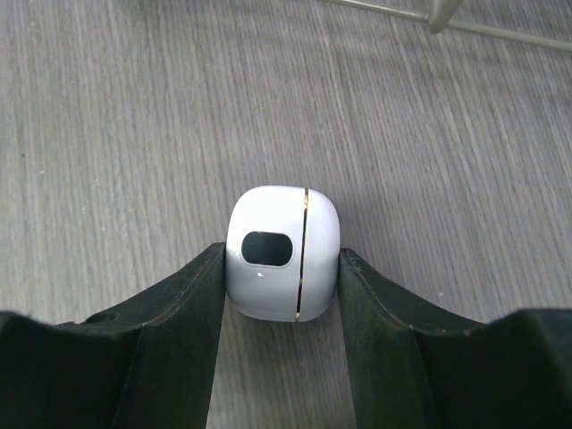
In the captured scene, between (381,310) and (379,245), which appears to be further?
(379,245)

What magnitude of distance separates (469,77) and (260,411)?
0.181m

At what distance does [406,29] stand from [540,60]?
6.8cm

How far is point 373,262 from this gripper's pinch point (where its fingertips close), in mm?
41

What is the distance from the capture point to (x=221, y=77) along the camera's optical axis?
0.167m

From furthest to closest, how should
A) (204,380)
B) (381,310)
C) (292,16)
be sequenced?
1. (292,16)
2. (204,380)
3. (381,310)

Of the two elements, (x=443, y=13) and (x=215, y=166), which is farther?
(x=215, y=166)

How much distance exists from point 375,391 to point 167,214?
113 millimetres

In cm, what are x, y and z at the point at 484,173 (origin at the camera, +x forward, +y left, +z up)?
(16.2, -9.2, 1.9)

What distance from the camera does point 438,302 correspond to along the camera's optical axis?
0.498ft

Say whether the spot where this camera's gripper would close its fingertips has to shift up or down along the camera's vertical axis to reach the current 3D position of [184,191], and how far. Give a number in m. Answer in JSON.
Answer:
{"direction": "up", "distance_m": 0.028}

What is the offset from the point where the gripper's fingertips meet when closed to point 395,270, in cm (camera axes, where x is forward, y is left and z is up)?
(0.4, -5.0, -0.7)

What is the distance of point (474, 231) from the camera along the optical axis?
157 mm

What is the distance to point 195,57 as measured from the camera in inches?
6.61

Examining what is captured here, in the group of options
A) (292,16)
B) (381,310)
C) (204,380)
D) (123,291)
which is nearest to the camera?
(381,310)

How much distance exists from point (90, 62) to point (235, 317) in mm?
139

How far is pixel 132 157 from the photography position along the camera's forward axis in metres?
0.159

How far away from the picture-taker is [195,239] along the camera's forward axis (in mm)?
154

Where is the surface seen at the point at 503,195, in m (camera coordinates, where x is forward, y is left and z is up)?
(0.160, -0.100, 0.009)

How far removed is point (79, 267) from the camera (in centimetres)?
15.1

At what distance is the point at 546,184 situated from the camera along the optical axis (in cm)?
16.1

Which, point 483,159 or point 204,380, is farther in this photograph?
point 483,159

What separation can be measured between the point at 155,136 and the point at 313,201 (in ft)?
0.268

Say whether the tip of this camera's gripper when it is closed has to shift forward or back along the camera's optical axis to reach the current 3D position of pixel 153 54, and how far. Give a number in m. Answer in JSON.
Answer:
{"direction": "forward", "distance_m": 0.018}

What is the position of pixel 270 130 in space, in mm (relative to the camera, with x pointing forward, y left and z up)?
(163, 8, 39)

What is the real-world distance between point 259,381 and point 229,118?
117 millimetres

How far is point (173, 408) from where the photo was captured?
0.078 metres
